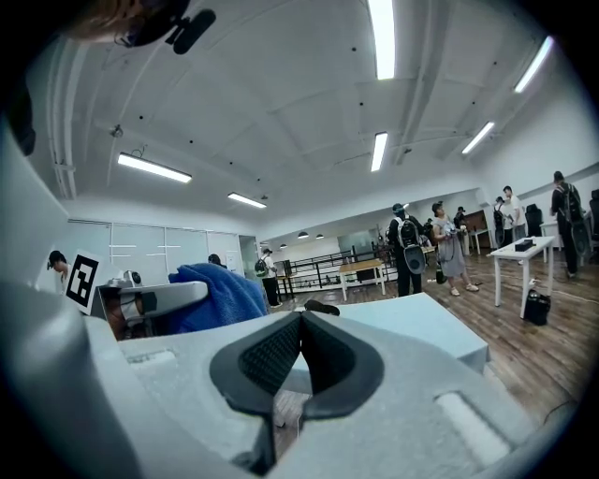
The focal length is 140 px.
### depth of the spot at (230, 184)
3.52 m

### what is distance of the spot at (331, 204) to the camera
4.24 m

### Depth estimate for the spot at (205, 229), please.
3.24 m

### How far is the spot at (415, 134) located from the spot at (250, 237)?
5.75 m

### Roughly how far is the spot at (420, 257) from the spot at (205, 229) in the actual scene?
4.59 m

